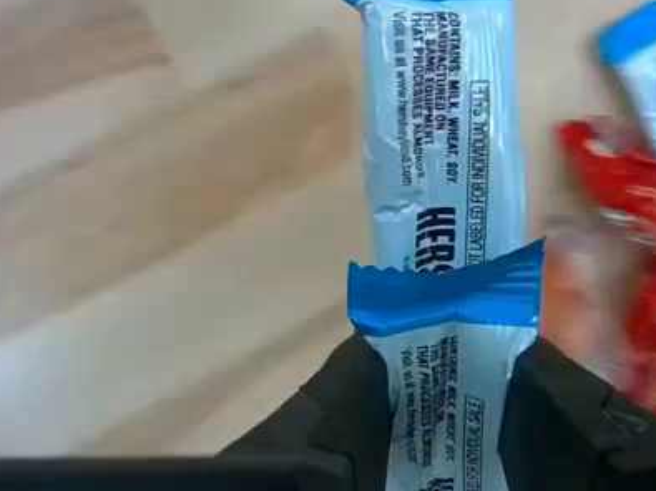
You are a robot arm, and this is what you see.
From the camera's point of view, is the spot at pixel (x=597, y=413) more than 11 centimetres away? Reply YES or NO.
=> NO.
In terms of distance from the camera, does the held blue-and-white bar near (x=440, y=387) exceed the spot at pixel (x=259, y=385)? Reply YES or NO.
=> NO.
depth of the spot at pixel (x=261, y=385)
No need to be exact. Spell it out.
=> Twenty centimetres.
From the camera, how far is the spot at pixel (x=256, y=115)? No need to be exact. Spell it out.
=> Eighteen centimetres.
